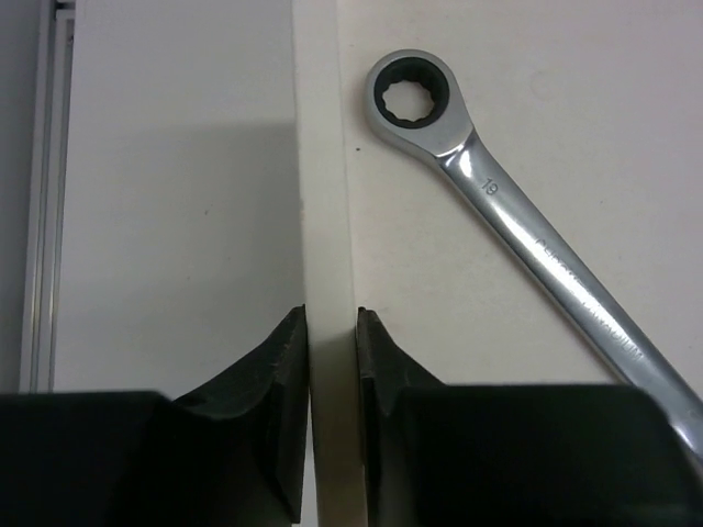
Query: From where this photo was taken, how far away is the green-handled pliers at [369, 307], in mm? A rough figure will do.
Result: The camera can't see the green-handled pliers from here.
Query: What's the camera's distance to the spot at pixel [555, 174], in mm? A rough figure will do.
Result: around 172 millimetres
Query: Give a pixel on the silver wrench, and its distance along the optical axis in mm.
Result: [516, 225], 163 millimetres
